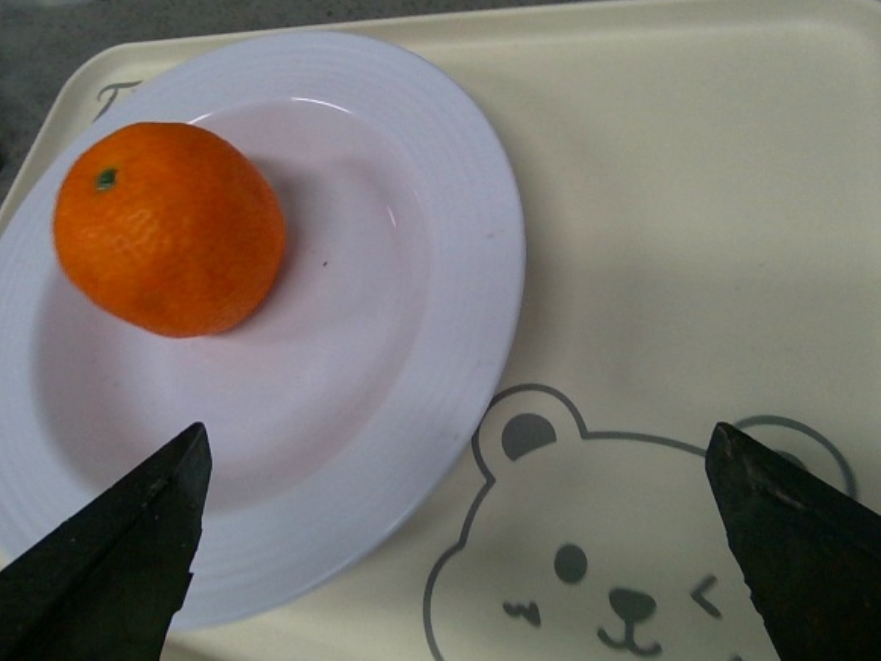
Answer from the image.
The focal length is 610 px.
1. If the wrist turned the camera toward the orange seen at x=169, y=222, would it be turning right or left?
Left
2. If the picture stays fixed, which way must the frame move to put the orange seen at x=169, y=222 in the centre, left or right?
Left
